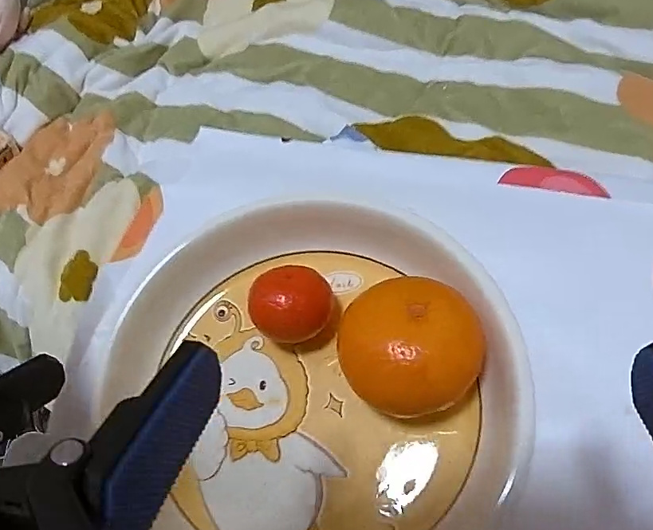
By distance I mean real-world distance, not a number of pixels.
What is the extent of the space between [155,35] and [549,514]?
85.7cm

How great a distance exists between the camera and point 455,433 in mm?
196

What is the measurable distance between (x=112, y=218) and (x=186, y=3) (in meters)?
0.436

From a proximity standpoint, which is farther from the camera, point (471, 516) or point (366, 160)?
point (366, 160)

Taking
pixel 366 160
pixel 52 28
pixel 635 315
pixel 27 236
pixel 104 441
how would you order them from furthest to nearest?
1. pixel 52 28
2. pixel 27 236
3. pixel 366 160
4. pixel 635 315
5. pixel 104 441

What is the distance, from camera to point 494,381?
7.42 inches

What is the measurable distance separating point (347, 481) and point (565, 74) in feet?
1.715

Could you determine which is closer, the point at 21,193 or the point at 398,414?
the point at 398,414

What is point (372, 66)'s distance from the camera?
0.612 metres

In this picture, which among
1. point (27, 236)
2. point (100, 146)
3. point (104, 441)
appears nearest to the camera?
point (104, 441)

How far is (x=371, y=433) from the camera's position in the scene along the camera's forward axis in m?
0.207

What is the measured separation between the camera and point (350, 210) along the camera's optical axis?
23.5 cm

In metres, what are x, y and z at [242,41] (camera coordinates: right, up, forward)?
(-0.141, 0.337, 0.694)

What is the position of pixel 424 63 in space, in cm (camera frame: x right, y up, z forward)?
(12.4, 26.5, 59.6)

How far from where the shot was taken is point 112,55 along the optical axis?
0.758m

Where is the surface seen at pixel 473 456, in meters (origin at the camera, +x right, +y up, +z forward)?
(0.058, -0.081, 0.187)

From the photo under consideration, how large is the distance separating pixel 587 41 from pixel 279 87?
1.389 ft

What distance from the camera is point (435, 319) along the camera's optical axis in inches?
7.07

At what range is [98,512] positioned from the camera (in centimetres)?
6.9

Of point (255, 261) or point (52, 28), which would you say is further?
point (52, 28)

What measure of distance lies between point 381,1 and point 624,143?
41.1 centimetres

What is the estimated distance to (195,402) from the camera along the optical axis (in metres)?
0.106

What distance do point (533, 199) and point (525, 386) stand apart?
4.82 inches
